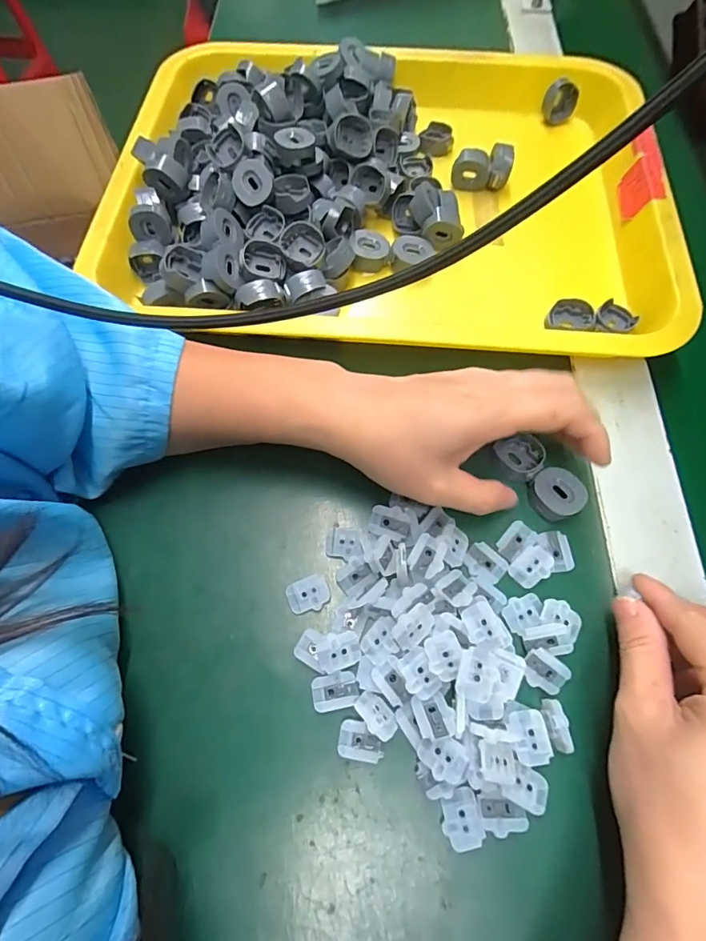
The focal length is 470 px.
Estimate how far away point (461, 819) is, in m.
0.198
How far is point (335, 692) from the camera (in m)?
0.219
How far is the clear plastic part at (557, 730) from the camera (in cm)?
21.2
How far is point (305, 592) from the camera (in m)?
0.239
